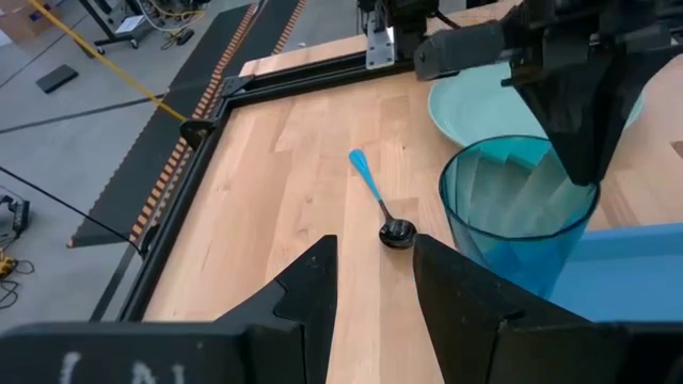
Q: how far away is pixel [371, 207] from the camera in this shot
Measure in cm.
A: 44.1 centimetres.
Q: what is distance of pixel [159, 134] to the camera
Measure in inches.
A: 97.9 inches.
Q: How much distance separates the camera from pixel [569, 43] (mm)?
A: 172 millimetres.
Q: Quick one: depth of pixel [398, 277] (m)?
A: 0.370 metres.
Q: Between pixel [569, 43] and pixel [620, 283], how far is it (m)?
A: 0.245 metres.
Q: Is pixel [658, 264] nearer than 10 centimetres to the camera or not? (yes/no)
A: No.
